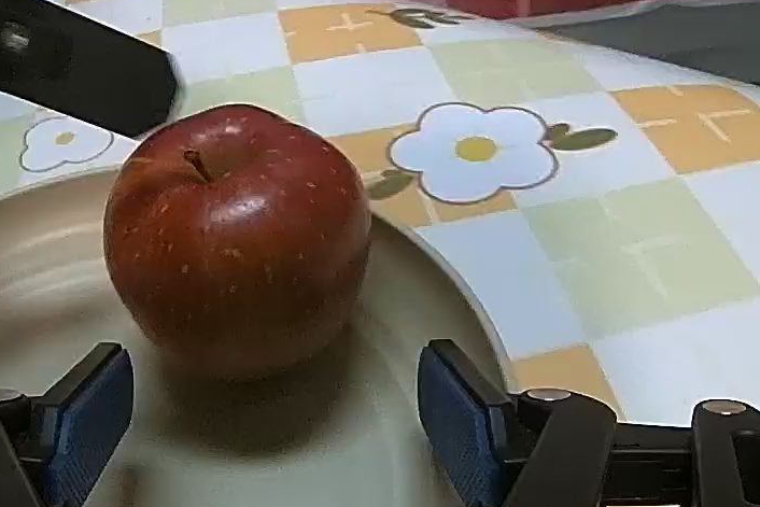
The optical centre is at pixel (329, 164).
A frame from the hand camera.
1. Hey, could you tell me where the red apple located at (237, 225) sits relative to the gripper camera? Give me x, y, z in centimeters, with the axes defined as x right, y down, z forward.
(-0.8, 1.1, 15.8)
